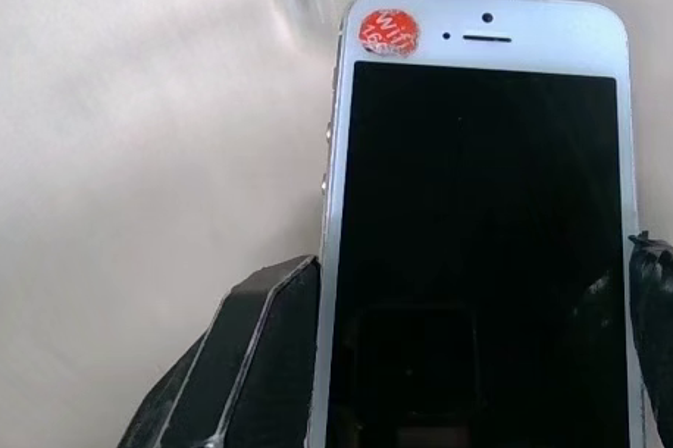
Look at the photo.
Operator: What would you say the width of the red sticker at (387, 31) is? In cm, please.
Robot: 1.1cm
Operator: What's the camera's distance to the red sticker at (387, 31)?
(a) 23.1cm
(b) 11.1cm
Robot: b
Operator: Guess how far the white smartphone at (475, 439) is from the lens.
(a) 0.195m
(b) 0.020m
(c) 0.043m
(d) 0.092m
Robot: d
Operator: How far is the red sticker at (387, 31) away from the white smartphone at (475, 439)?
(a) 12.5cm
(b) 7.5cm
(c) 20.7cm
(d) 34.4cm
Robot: b
